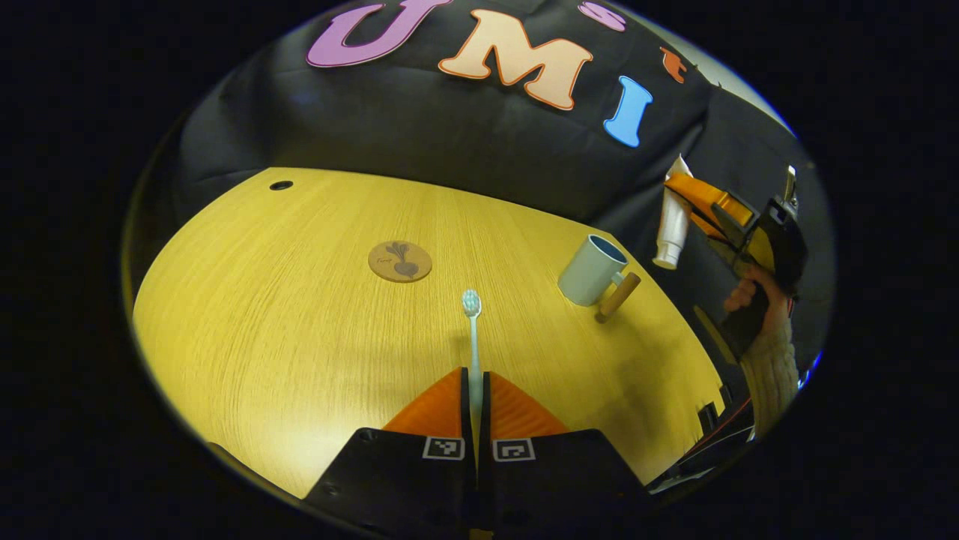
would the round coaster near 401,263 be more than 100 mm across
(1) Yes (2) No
2
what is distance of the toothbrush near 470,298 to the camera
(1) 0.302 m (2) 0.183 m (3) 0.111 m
2
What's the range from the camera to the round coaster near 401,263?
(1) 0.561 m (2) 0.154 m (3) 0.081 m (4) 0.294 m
4
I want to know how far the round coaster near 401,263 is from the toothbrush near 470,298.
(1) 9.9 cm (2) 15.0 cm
2
